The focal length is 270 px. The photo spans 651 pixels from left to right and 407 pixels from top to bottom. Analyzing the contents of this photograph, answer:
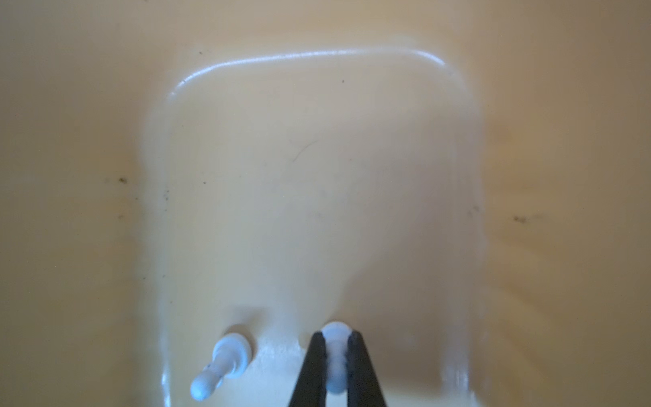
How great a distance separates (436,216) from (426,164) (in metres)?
0.019

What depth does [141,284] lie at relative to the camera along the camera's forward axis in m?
0.118

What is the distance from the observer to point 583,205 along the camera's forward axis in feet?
0.192

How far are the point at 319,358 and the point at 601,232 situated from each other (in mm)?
74

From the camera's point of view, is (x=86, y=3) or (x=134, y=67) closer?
(x=86, y=3)

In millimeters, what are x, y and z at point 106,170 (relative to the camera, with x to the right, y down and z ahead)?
(-83, -12, 105)

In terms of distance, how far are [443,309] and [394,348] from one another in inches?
0.93

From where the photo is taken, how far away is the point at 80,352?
3.89 inches

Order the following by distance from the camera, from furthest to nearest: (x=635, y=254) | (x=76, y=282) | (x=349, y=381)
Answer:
1. (x=76, y=282)
2. (x=349, y=381)
3. (x=635, y=254)

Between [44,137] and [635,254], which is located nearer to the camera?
[635,254]

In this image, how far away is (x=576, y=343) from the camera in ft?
0.205

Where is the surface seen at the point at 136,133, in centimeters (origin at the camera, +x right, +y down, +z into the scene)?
(-7.8, -2.7, 11.4)

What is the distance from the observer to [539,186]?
0.071 m

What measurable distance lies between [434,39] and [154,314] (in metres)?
0.152

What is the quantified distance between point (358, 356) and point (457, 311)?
4.4 cm

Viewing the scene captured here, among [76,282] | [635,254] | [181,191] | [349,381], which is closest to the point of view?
[635,254]

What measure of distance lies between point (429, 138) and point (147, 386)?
0.151m

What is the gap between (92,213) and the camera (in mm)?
101

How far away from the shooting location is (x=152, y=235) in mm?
120

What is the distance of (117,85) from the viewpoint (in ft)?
0.334

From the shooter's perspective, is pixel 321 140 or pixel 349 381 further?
pixel 321 140

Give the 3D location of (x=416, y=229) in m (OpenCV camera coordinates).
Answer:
(0.035, 0.009, 0.101)

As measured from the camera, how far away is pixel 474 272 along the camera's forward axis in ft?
0.320
